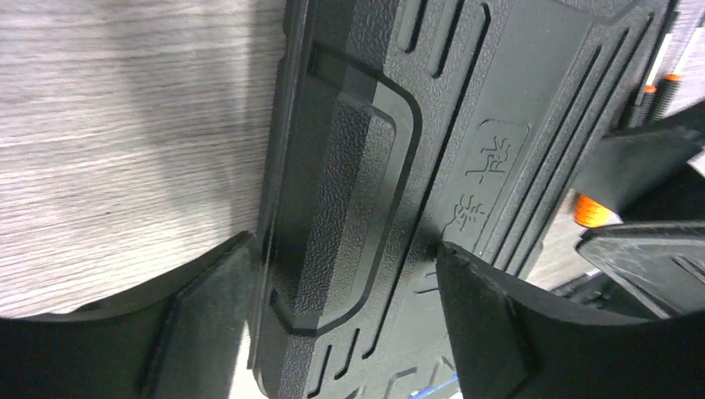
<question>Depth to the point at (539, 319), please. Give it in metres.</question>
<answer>around 0.067 m</answer>
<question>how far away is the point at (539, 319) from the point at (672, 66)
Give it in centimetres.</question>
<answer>around 34.9 cm</answer>
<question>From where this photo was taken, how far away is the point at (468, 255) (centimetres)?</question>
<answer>around 11.8 cm</answer>
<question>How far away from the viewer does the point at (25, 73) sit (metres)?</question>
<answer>around 0.111 m</answer>
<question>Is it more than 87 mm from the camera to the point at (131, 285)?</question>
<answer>yes</answer>
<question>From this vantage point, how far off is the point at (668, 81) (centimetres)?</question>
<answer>around 28.6 cm</answer>
